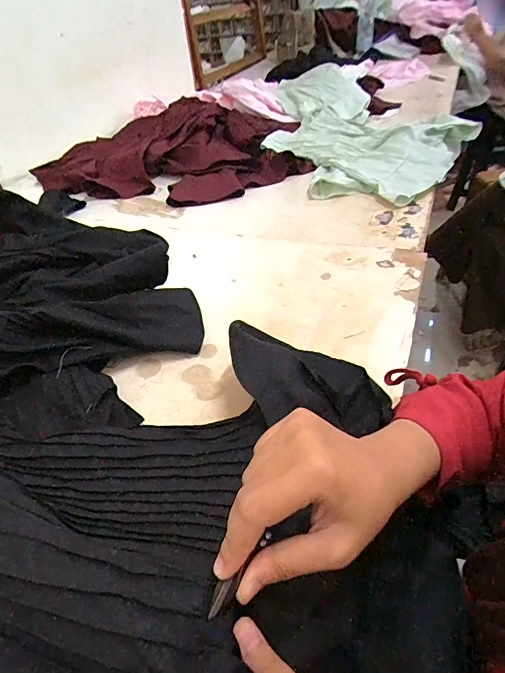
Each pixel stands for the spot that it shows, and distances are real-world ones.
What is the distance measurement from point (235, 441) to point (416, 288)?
1.318ft

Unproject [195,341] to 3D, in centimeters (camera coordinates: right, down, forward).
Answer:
(-8.1, 0.7, 58.0)

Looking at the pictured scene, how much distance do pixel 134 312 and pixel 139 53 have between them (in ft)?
4.401

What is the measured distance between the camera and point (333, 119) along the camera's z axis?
119.3 centimetres

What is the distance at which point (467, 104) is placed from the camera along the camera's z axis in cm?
170.4

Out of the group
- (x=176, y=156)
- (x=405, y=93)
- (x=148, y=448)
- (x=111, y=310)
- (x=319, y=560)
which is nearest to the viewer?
(x=319, y=560)

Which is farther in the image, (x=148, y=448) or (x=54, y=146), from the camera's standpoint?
(x=54, y=146)

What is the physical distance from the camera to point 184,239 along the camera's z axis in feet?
2.643

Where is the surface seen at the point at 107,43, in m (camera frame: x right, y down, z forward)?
(-0.484, -0.980, 1.347)

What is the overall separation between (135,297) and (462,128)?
0.953m

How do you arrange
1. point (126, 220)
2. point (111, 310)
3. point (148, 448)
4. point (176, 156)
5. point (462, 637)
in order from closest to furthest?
point (462, 637), point (148, 448), point (111, 310), point (126, 220), point (176, 156)

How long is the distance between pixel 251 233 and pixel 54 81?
3.123ft

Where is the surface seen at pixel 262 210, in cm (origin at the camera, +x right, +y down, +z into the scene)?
(2.1, -27.0, 86.1)

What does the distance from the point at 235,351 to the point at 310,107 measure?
1.105 metres

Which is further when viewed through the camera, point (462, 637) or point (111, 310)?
point (111, 310)

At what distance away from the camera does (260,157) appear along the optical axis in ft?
3.309

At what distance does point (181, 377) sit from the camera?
54.1cm

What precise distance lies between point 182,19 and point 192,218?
3.766ft

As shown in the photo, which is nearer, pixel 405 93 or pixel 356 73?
pixel 356 73

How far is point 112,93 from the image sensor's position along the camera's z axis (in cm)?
141.5

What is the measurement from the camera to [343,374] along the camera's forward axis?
0.490 metres

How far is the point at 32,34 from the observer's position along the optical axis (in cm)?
114.2

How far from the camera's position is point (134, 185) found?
3.369 feet
